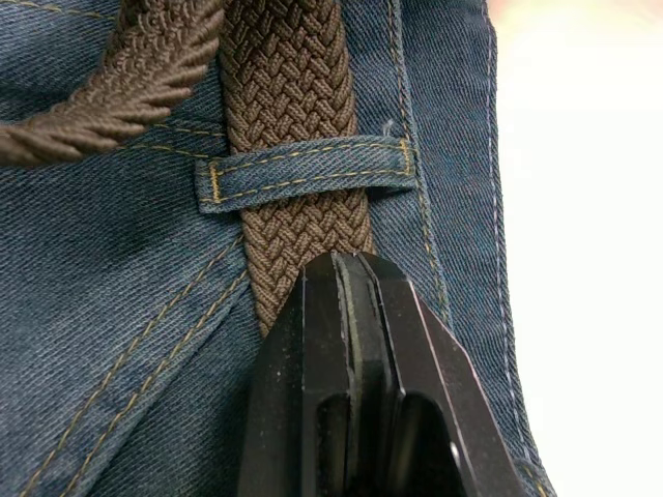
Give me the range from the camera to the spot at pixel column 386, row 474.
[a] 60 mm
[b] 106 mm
a

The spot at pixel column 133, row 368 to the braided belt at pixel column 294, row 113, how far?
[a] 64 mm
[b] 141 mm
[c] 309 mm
a

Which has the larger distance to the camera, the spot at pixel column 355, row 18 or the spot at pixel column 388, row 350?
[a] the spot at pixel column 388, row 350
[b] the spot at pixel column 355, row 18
b

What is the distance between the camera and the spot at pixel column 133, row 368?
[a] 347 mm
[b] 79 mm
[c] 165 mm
b

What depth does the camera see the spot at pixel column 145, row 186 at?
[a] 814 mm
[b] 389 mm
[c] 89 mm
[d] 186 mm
c

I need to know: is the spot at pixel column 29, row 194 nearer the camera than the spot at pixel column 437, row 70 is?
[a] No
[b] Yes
b

